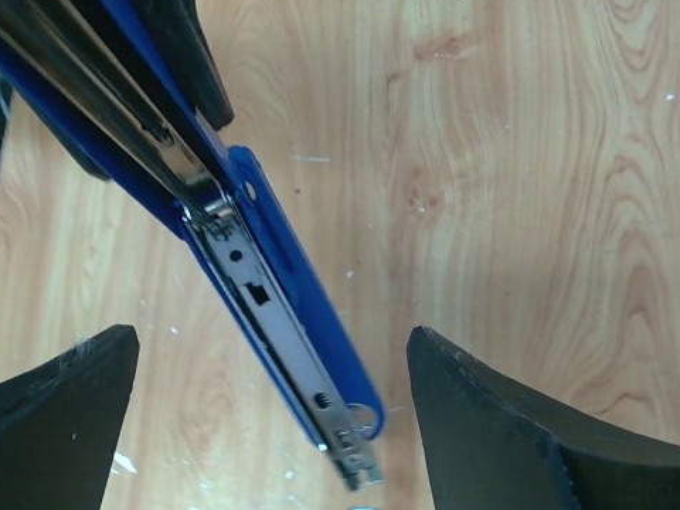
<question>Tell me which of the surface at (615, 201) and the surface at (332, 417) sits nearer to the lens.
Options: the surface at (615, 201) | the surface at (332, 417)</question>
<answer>the surface at (332, 417)</answer>
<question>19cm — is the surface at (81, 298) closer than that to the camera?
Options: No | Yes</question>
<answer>No</answer>
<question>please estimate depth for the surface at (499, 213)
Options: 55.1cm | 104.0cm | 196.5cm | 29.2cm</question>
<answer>29.2cm</answer>
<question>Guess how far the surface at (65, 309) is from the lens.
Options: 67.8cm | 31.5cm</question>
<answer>31.5cm</answer>
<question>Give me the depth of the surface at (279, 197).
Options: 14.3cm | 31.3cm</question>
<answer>31.3cm</answer>
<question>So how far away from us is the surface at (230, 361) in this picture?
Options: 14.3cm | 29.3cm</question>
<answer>29.3cm</answer>
